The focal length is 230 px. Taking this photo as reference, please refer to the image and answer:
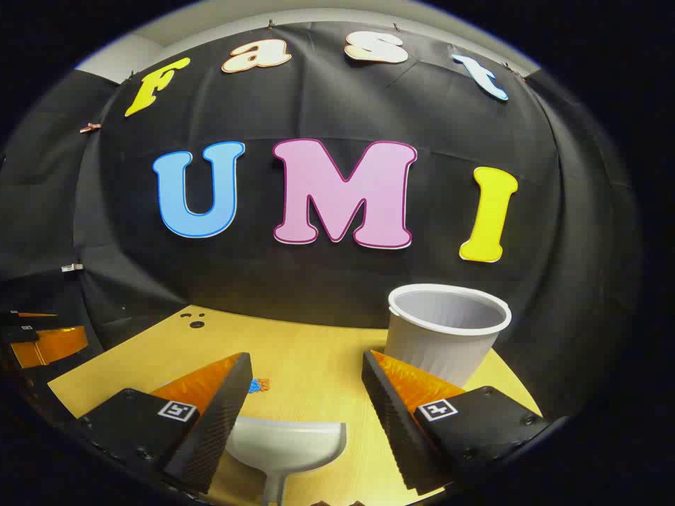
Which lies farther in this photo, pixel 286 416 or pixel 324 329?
pixel 324 329

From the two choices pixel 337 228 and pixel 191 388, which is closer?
pixel 191 388

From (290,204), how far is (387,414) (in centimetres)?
55.1

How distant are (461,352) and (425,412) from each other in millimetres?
241

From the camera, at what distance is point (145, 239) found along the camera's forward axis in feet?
2.027

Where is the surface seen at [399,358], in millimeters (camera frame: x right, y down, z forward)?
(106, 190, 316)

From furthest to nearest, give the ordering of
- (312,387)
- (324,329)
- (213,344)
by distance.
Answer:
(324,329), (213,344), (312,387)

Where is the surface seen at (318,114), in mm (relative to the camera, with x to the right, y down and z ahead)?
(-35, -407, 476)

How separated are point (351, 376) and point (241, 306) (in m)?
0.452

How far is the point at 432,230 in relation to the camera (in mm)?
551

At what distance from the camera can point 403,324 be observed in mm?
309

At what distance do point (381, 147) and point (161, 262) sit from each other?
0.849 meters

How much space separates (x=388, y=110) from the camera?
46.0 centimetres

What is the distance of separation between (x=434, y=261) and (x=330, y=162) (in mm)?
399

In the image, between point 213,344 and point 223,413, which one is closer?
point 223,413

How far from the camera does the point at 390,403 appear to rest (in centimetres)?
8.4

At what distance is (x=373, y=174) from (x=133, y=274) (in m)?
0.930

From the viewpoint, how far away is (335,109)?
18.49 inches

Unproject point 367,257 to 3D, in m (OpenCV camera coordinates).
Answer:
(0.081, 0.014, 0.598)

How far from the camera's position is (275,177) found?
0.543 m

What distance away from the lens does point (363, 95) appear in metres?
0.451

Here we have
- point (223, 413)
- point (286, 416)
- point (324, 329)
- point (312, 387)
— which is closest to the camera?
point (223, 413)

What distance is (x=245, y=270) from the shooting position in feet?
2.105
